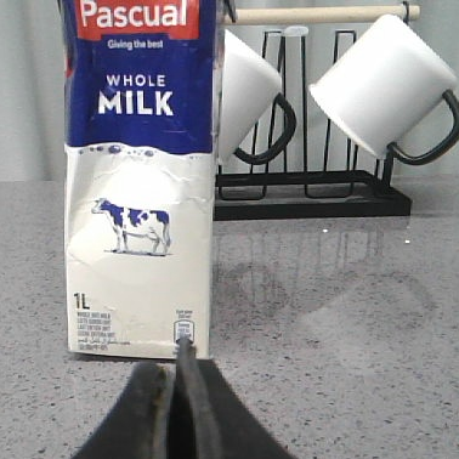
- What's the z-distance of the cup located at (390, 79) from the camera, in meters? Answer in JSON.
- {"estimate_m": 0.477}
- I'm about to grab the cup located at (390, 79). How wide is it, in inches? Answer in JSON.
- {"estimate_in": 4.6}
